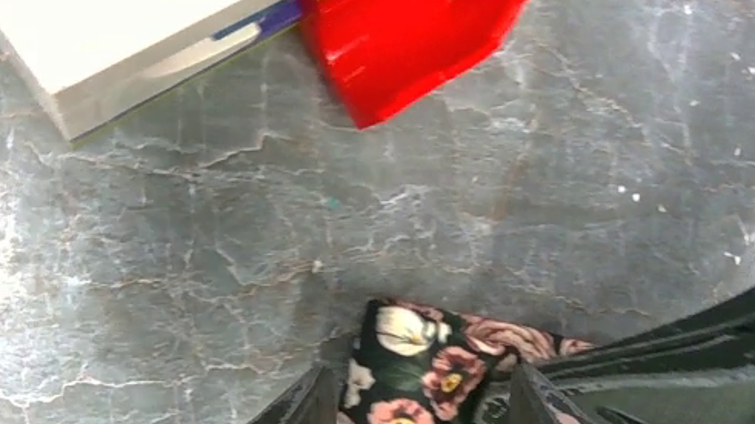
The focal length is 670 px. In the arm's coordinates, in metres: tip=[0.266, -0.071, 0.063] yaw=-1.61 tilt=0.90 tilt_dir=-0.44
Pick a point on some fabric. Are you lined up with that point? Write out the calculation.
Fabric: pixel (429, 355)
Spot straight below the gripper: (373, 363)
Offset right in the image ≈ 0.015 m
Offset up in the image ≈ 0.001 m
Image right, in the arm's axes = (cos(yaw), sin(yaw)) = (cos(-1.61), sin(-1.61)) = (-0.039, -0.999)
Image up, in the arm's axes = (-sin(yaw), cos(yaw)) = (0.999, -0.039)
Move = offset right × image right + offset up × image up = 0.015 × (-0.039, -0.999) + 0.001 × (0.999, -0.039) = (0.000, -0.015) m
New position = tip + move = (0.266, -0.071) + (0.000, -0.015) = (0.266, -0.086) m
Distance to move = √(0.000² + (-0.015)²) = 0.015 m
Lined up (within 0.02 m)? 0.015 < 0.02, so yes
